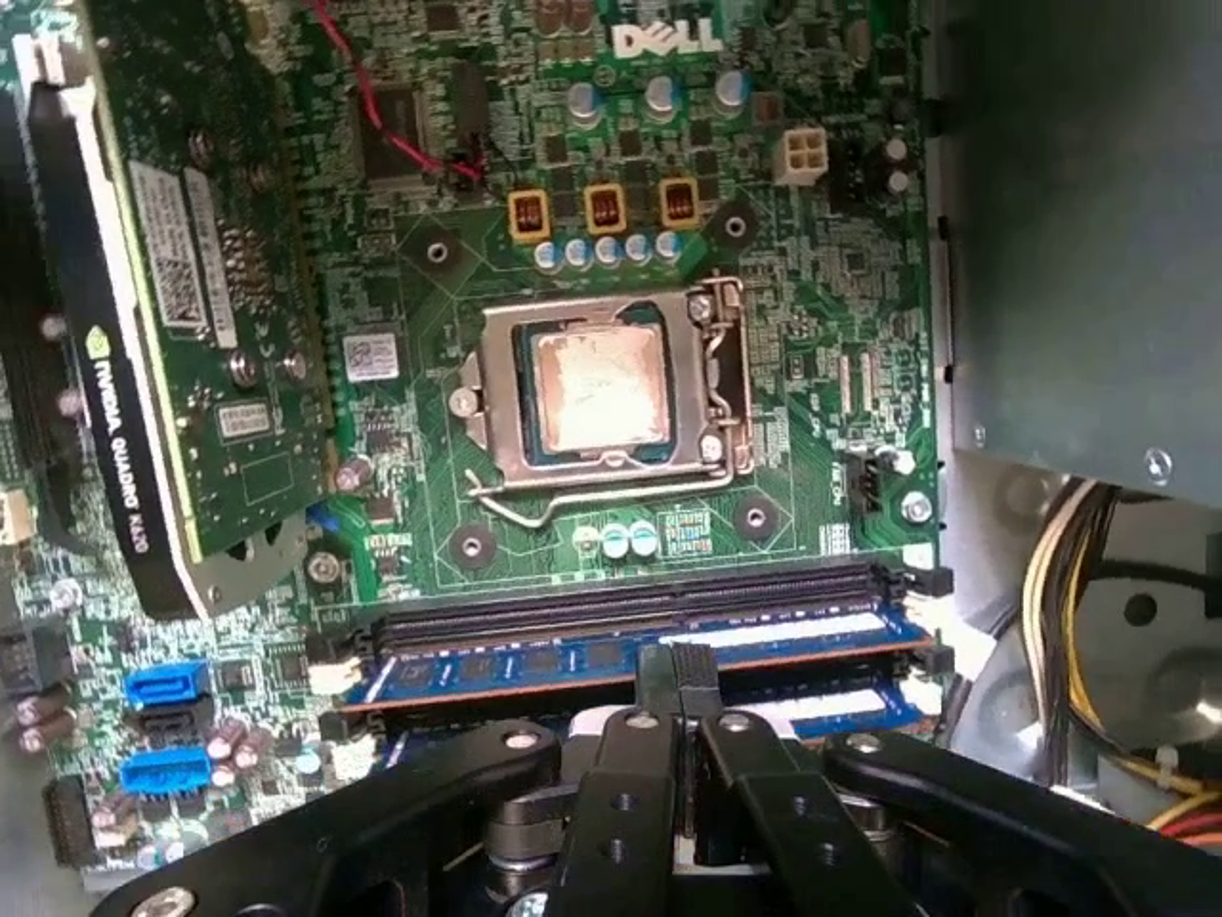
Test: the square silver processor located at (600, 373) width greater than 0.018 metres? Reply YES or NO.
YES
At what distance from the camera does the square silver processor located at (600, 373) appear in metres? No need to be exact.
0.19 metres
